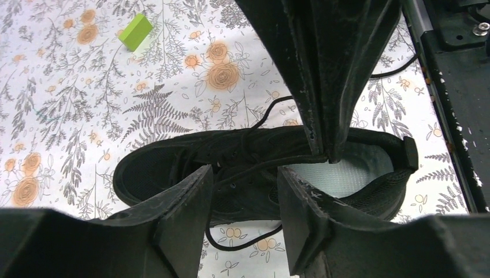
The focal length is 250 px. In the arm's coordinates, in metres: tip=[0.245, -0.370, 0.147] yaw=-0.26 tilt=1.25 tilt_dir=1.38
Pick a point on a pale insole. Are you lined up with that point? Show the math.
Pale insole: at (353, 168)
Spot straight below the gripper: (252, 183)
Offset right in the picture ≈ 0.080 m
Offset up in the picture ≈ 0.020 m
Picture right, in the arm's axes = (cos(yaw), sin(yaw)) = (cos(-0.26), sin(-0.26)) = (0.966, -0.257)
Picture up, in the arm's axes = (-sin(yaw), cos(yaw)) = (0.257, 0.966)
Move = offset right · picture right + offset up · picture up = 0.080 · (0.966, -0.257) + 0.020 · (0.257, 0.966) = (0.082, -0.001) m
New position = tip + move = (0.245, -0.370) + (0.082, -0.001) = (0.327, -0.371) m
Distance to move = √(0.082² + (-0.001)²) = 0.082 m
Lined up (within 0.02 m)? 0.082 ≥ 0.02, so no
